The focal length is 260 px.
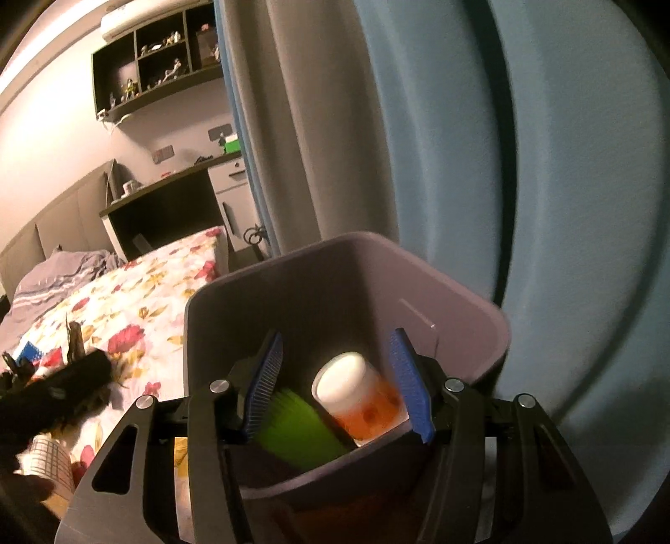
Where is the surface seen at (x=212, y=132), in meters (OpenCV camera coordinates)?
(-0.888, -1.044, 1.544)

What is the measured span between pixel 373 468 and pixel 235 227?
1.448m

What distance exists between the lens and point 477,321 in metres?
0.186

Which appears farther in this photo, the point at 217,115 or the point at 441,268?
the point at 217,115

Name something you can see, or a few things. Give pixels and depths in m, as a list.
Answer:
- curtain [482,167]: 0.140 m

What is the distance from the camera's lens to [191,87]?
1309 mm

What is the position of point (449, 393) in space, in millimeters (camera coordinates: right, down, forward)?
(38, 39, 71)

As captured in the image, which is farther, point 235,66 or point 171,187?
point 171,187

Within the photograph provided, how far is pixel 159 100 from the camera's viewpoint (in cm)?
124.2

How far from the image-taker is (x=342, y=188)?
0.307m

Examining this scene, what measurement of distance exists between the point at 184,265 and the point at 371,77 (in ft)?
1.457

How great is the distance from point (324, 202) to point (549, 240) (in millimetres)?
279

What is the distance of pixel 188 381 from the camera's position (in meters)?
0.157

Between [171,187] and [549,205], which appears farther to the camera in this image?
[171,187]

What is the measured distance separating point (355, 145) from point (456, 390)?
27.3cm

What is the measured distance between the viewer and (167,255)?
0.513 meters

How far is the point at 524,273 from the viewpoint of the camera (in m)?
0.126

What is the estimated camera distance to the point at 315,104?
25.5 centimetres
